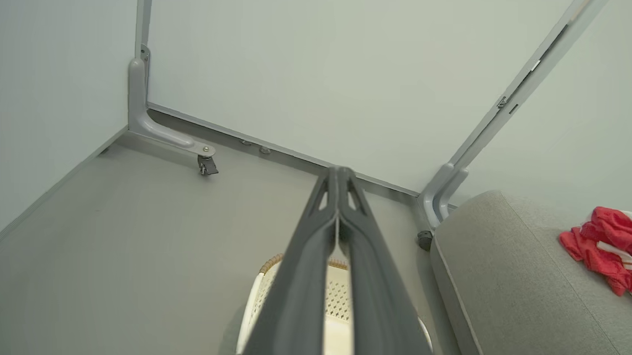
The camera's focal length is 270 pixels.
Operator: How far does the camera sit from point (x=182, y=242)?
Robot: 604 mm.
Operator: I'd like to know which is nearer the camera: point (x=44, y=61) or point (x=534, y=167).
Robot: Point (x=44, y=61).
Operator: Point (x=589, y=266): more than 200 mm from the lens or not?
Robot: Yes.
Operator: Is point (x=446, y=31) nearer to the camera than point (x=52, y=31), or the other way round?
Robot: Point (x=52, y=31).
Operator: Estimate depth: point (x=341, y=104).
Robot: 777 mm.
